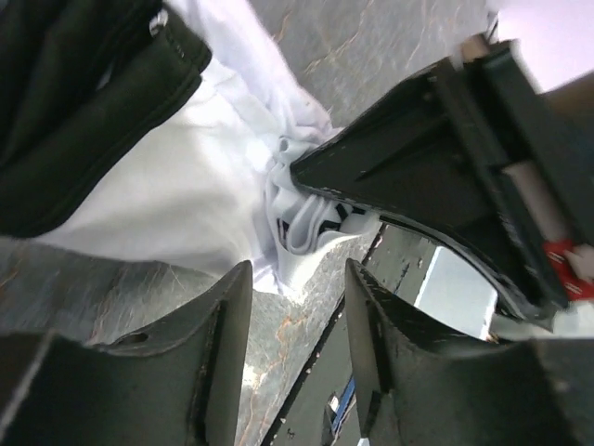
Looking through the camera, the underwear @ (176, 186) is about 0.133 m away.
The camera is separated from the point at (241, 171) by 0.156 m.
The distance from the camera to the point at (145, 292) is 0.135 m.
The point at (552, 207) is at a depth of 0.117 m.
The straight-line distance between the underwear @ (176, 186) and the point at (552, 207) is 0.128 m.
